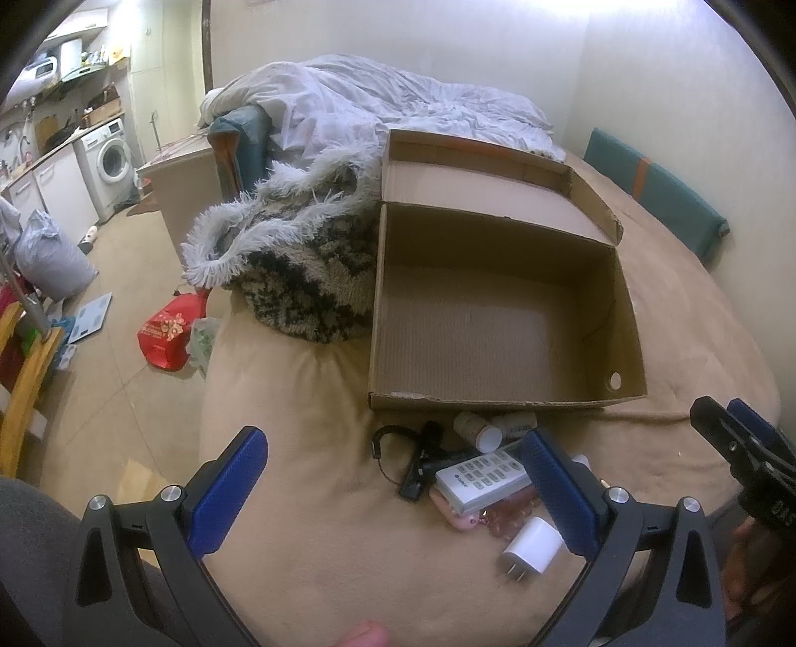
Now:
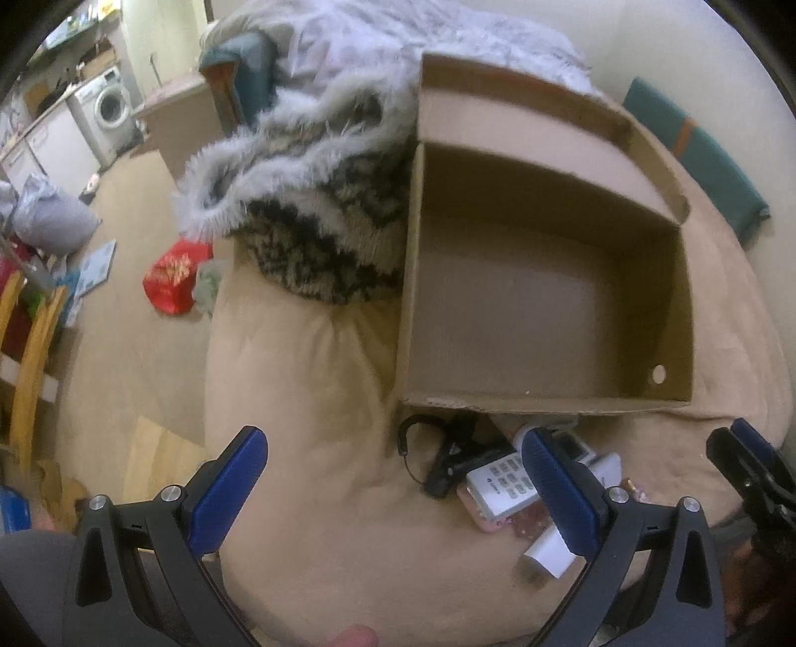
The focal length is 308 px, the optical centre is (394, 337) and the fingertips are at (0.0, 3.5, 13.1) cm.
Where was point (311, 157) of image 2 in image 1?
[300, 219]
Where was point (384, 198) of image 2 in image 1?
[358, 253]
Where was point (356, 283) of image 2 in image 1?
[336, 324]
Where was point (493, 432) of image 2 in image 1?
[459, 442]
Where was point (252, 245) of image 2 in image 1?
[250, 291]
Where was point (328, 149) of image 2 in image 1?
[314, 212]
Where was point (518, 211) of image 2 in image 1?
[471, 256]
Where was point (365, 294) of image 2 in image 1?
[344, 334]
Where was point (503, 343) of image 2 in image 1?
[463, 366]
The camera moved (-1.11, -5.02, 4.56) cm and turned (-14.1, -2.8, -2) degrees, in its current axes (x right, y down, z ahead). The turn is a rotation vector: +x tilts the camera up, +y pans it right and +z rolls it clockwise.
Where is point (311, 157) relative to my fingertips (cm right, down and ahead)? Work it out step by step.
Same point in image 1: (300, 219)
Lens distortion: too large to triangulate
Depth ≈ 25.1 cm
Right of the camera ≈ -8.0 cm
Down from the camera ≈ -17.3 cm
From the fingertips = (right, down, depth) - fingertips = (-8.0, -17.3, 25.1) - (0.0, 3.5, 13.1) = (-8.0, -20.8, 12.0) cm
Between the fingers? no
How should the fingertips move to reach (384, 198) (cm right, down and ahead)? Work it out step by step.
Same point in image 1: (358, 253)
Lens distortion: too large to triangulate
Depth ≈ 25.6 cm
Right of the camera ≈ -0.9 cm
Down from the camera ≈ -12.5 cm
From the fingertips = (right, down, depth) - fingertips = (-0.9, -12.5, 25.6) - (0.0, 3.5, 13.1) = (-0.9, -16.0, 12.5) cm
Between the fingers? no
